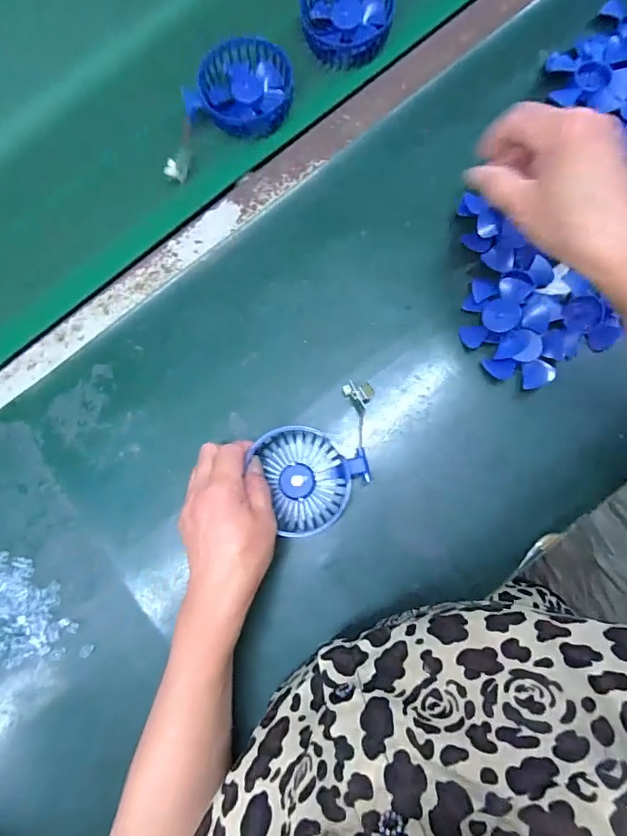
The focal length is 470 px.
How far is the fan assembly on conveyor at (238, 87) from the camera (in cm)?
46.0
